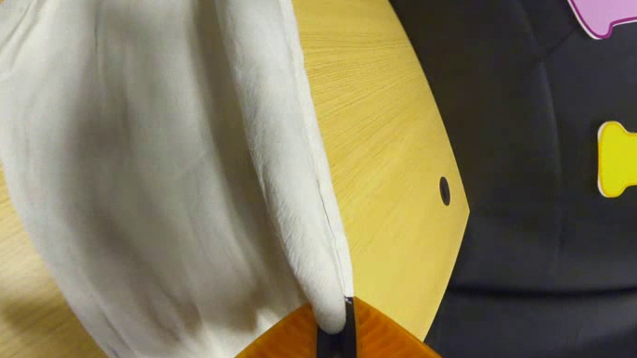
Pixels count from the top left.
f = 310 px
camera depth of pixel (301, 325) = 11 centimeters
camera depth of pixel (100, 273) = 12 centimeters
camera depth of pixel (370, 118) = 35 centimeters
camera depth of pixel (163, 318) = 13 centimeters
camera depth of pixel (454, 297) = 64 centimeters
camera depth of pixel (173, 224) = 14 centimeters
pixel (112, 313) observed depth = 11 centimeters
